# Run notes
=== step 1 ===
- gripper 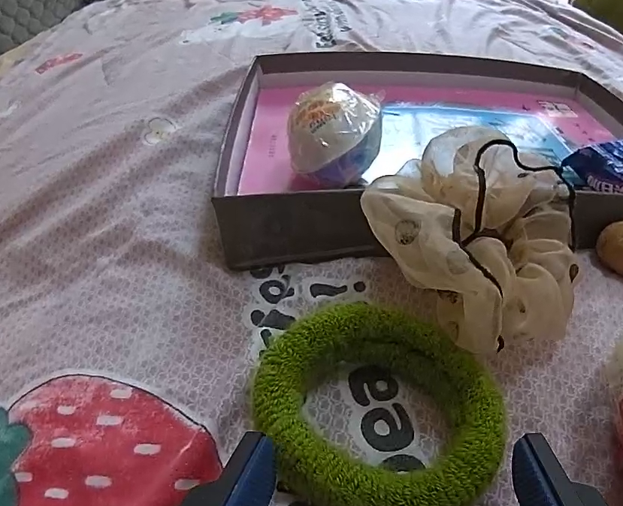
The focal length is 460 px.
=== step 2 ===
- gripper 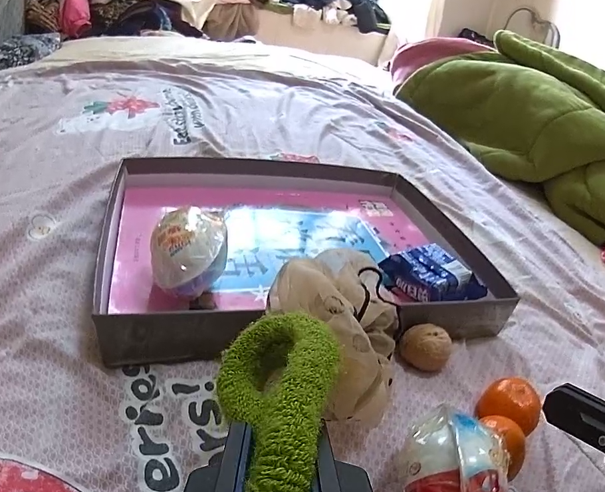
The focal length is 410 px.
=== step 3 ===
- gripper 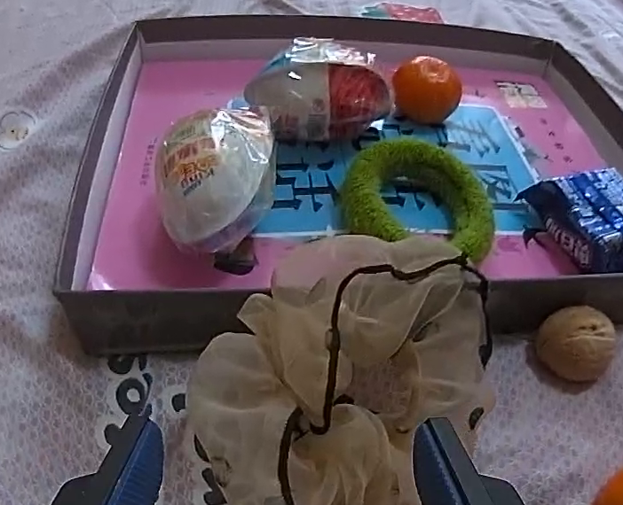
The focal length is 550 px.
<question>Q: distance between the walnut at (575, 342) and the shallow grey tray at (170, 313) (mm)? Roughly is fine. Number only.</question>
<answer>151</answer>
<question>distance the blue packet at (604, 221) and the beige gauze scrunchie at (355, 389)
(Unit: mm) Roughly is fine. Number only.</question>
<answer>152</answer>
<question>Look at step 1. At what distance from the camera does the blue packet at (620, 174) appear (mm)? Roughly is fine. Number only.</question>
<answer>221</answer>
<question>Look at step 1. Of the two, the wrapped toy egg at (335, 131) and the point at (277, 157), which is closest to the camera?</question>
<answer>wrapped toy egg at (335, 131)</answer>
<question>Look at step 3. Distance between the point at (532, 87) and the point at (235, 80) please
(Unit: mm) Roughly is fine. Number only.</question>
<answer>205</answer>
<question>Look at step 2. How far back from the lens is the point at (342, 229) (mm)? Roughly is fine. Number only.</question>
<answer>377</answer>
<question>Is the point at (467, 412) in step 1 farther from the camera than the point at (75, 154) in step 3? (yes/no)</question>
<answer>no</answer>
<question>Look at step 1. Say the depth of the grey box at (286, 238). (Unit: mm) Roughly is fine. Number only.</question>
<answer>203</answer>
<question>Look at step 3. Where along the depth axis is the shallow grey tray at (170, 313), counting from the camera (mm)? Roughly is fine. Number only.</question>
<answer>183</answer>
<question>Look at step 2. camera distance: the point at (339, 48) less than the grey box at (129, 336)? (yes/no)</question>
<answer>no</answer>
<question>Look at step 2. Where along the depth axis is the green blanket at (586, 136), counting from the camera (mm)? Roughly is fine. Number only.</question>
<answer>599</answer>
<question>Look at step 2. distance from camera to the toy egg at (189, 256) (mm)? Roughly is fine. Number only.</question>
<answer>225</answer>
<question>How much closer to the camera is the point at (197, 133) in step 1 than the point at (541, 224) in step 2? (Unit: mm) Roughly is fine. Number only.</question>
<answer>236</answer>
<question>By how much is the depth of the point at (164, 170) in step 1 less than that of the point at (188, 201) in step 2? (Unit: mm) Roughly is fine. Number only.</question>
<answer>92</answer>
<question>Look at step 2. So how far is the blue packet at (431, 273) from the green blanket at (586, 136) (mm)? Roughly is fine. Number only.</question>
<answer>569</answer>
